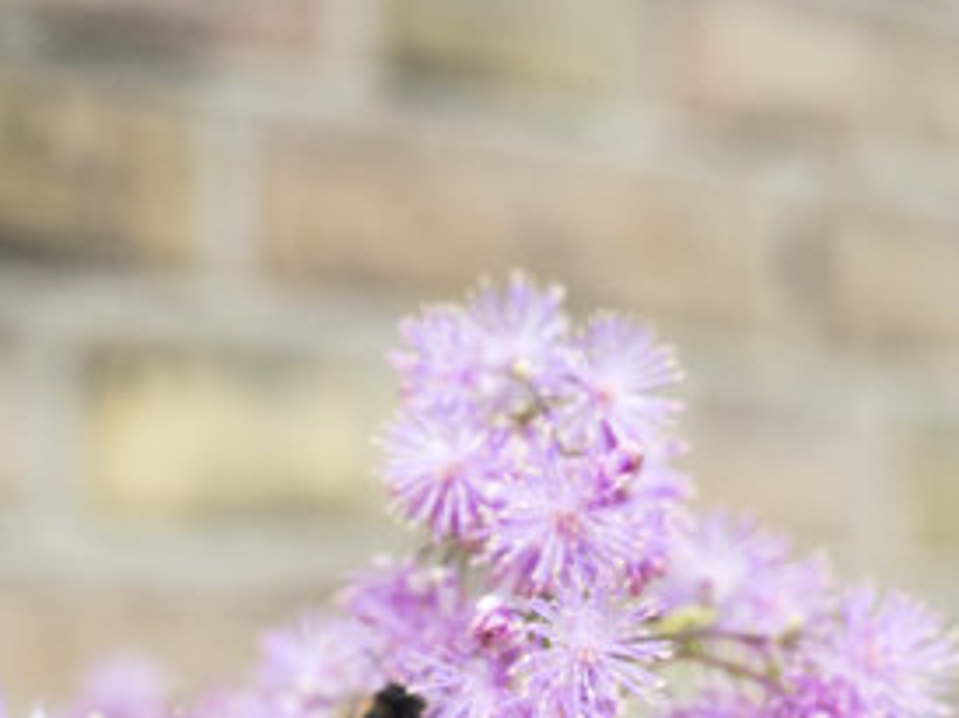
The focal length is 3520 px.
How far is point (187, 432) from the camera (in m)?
1.336
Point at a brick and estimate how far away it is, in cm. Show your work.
Pixel: (505, 222)
Endpoints: (260, 190), (764, 260)
Size in the image = sqrt((764 - 260)**2 + (260 - 190)**2) = 509 px
Real size ~ 20.5 cm
Distance from the camera = focal length * real size / size in the image = 3520 * 20.5 / 509 = 141.8 cm
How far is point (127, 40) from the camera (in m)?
1.302
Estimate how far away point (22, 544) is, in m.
1.283
